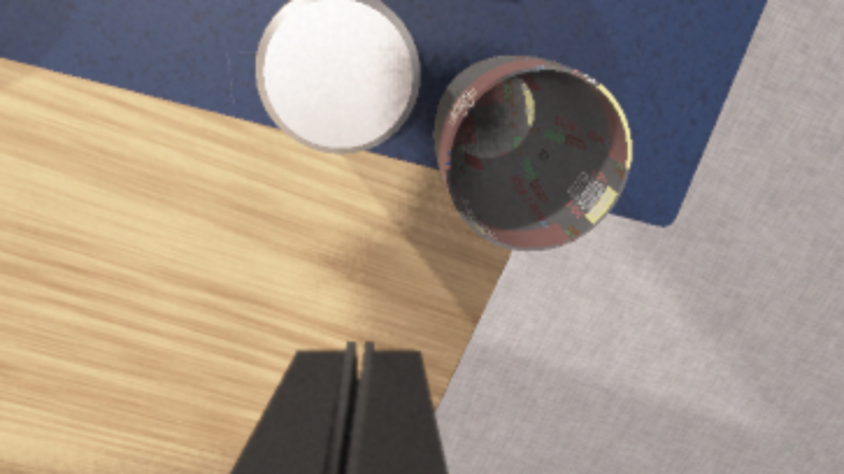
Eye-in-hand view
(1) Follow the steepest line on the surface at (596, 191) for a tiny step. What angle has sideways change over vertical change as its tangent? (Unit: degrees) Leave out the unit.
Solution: 1
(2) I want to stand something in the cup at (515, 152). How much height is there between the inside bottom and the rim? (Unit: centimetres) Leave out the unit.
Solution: 12
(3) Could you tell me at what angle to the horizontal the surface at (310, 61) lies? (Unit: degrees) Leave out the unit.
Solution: 0
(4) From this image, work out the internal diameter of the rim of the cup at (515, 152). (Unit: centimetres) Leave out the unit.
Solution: 9
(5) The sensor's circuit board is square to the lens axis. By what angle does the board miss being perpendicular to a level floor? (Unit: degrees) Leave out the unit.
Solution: 68
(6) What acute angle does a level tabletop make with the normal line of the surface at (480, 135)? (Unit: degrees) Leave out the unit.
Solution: 90
